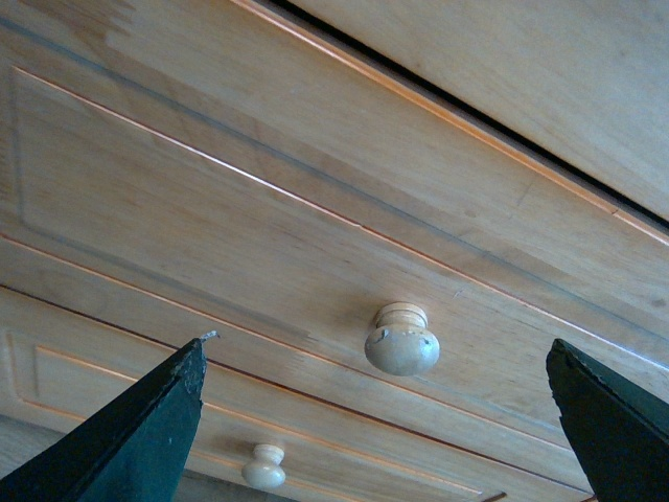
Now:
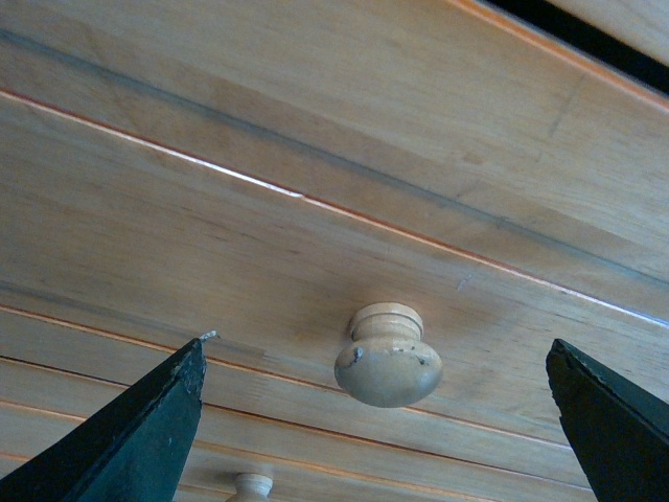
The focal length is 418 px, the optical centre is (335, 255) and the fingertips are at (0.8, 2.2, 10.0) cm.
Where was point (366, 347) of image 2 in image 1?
[390, 329]
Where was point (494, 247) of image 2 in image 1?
[480, 270]
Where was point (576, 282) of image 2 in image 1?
[533, 299]
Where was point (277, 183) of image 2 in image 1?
[345, 216]
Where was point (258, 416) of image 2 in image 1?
[288, 389]
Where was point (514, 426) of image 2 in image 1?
[487, 412]
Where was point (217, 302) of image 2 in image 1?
[284, 292]
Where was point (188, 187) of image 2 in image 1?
[287, 213]
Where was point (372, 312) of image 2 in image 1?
[393, 308]
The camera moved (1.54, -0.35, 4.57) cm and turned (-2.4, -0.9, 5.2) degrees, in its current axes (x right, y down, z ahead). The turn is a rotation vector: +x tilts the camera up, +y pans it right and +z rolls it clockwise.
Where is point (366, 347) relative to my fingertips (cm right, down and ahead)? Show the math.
In image 1: (390, 329)
Lens distortion: small
Without the rotation = (390, 329) rotated by (2.4, 0.9, -5.2) degrees = (402, 306)
Shift in y = 306 - 347 = -41 px
Pixels from centre = 306 - 255 = 51 px
Depth = (focal length * move down - pixels from centre * move ahead) / shift = (418 * (-0.35) - 51 * 4.57) / (-41) = (-146.3 - 233.07) / (-41) = -379.37 / (-41) = 9.3 cm
Right of the camera = (x - centre x) * depth / focal length = (366 - 335) * 9.3 / 418 = 0.7 cm
Down from the camera = (y - centre y) * depth / focal length = (347 - 255) * 9.3 / 418 = 2.0 cm
From the fingertips = (right, down, depth) - fingertips = (0.7, 2.0, 9.3) - (0.8, 2.2, 10.0) = (-0.1, -0.2, -0.7) cm
Between the fingers? yes
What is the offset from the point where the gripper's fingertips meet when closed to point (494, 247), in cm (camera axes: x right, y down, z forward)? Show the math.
In image 1: (480, 270)
Lens distortion: small
Without the rotation = (480, 270) rotated by (2.4, 0.9, -5.2) degrees = (487, 239)
Shift in y = 239 - 247 = -8 px, too small to triangulate
Depth by eye ≈ 9.0 cm
Right of the camera = (x - centre x) * depth / focal length = (494 - 335) * 9.0 / 418 = 3.4 cm
Down from the camera = (y - centre y) * depth / focal length = (247 - 255) * 9.0 / 418 = -0.2 cm
From the fingertips = (right, down, depth) - fingertips = (3.4, -0.2, 9.0) - (0.8, 2.2, 10.0) = (2.6, -2.4, -1.0) cm
Between the fingers? no
